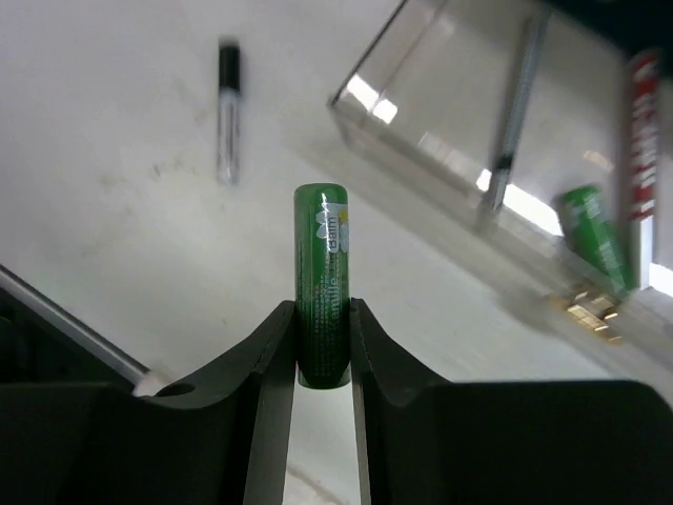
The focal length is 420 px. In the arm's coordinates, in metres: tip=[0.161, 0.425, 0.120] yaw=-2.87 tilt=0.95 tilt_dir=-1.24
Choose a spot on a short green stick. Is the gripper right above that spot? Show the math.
Short green stick: at (321, 264)
Where the gripper would land: (324, 309)
Offset right in the image ~ 0.002 m
Offset up in the image ~ 0.015 m
Image right, in the arm's axes = (cos(yaw), sin(yaw)) = (cos(-2.87), sin(-2.87)) = (-0.963, -0.268)
Image up, in the arm's axes = (-sin(yaw), cos(yaw)) = (0.268, -0.963)
Move = offset right * image right + offset up * image up = 0.002 * (-0.963, -0.268) + 0.015 * (0.268, -0.963) = (0.002, -0.015) m
Target = tip + move = (0.161, 0.425) + (0.002, -0.015) = (0.163, 0.410) m
Length of the move = sqrt(0.002**2 + (-0.015)**2) = 0.015 m
Lined up (within 0.02 m)? 0.015 < 0.02, so yes
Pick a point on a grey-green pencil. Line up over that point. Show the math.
Grey-green pencil: at (512, 120)
Where the gripper would land: (324, 309)
Offset right in the image ~ 0.104 m
Offset up in the image ~ 0.107 m
Image right, in the arm's axes = (cos(yaw), sin(yaw)) = (cos(-2.87), sin(-2.87)) = (-0.963, -0.268)
Image up, in the arm's axes = (-sin(yaw), cos(yaw)) = (0.268, -0.963)
Move = offset right * image right + offset up * image up = 0.104 * (-0.963, -0.268) + 0.107 * (0.268, -0.963) = (-0.071, -0.131) m
Target = tip + move = (0.161, 0.425) + (-0.071, -0.131) = (0.090, 0.294) m
Length of the move = sqrt((-0.071)**2 + (-0.131)**2) = 0.149 m
Lined up to begin with (within 0.02 m)? 0.149 >= 0.02, so no
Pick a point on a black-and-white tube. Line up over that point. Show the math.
Black-and-white tube: at (228, 110)
Where the gripper would land: (324, 309)
Offset right in the image ~ -0.075 m
Offset up in the image ~ 0.123 m
Image right, in the arm's axes = (cos(yaw), sin(yaw)) = (cos(-2.87), sin(-2.87)) = (-0.963, -0.268)
Image up, in the arm's axes = (-sin(yaw), cos(yaw)) = (0.268, -0.963)
Move = offset right * image right + offset up * image up = -0.075 * (-0.963, -0.268) + 0.123 * (0.268, -0.963) = (0.105, -0.098) m
Target = tip + move = (0.161, 0.425) + (0.105, -0.098) = (0.266, 0.327) m
Length of the move = sqrt(0.105**2 + (-0.098)**2) = 0.144 m
Lined up to begin with (within 0.02 m)? 0.144 >= 0.02, so no
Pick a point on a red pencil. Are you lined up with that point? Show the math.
Red pencil: at (640, 138)
Where the gripper would land: (324, 309)
Offset right in the image ~ 0.175 m
Offset up in the image ~ 0.092 m
Image right, in the arm's axes = (cos(yaw), sin(yaw)) = (cos(-2.87), sin(-2.87)) = (-0.963, -0.268)
Image up, in the arm's axes = (-sin(yaw), cos(yaw)) = (0.268, -0.963)
Move = offset right * image right + offset up * image up = 0.175 * (-0.963, -0.268) + 0.092 * (0.268, -0.963) = (-0.144, -0.135) m
Target = tip + move = (0.161, 0.425) + (-0.144, -0.135) = (0.017, 0.290) m
Length of the move = sqrt((-0.144)**2 + (-0.135)**2) = 0.197 m
Lined up (within 0.02 m)? 0.197 >= 0.02, so no
